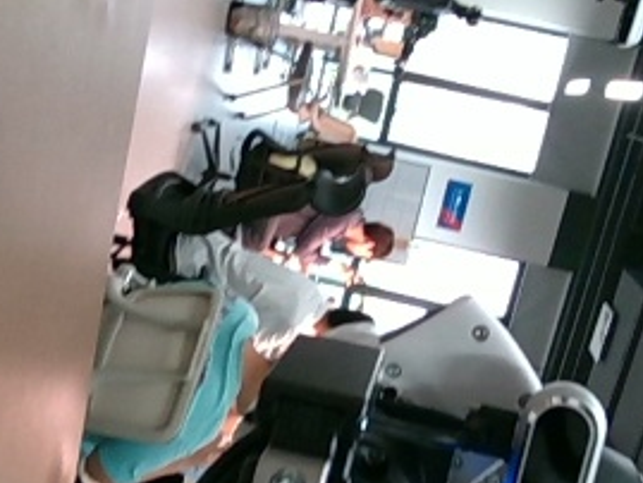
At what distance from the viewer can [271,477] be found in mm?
219

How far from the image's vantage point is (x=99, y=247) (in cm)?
154.4

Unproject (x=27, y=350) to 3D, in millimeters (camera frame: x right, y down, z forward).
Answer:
(-420, 155, 1295)

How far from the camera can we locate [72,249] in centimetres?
141.6

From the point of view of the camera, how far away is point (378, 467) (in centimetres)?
28.8

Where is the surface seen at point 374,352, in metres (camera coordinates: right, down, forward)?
(0.016, 0.034, 0.282)

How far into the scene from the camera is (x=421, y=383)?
0.375 metres

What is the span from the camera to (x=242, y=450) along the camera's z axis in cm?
23.7

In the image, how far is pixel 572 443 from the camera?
280mm

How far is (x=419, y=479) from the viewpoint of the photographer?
0.298 metres

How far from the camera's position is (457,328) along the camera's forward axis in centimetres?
39.8
